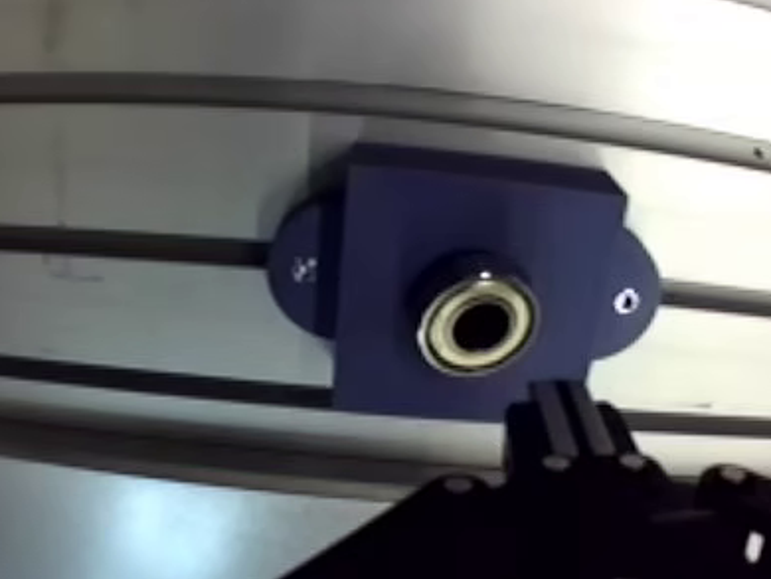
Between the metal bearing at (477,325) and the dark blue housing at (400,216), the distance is 3.6 cm.
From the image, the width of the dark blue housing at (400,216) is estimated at 7.8 cm.
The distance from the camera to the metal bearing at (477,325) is 20.7 cm.
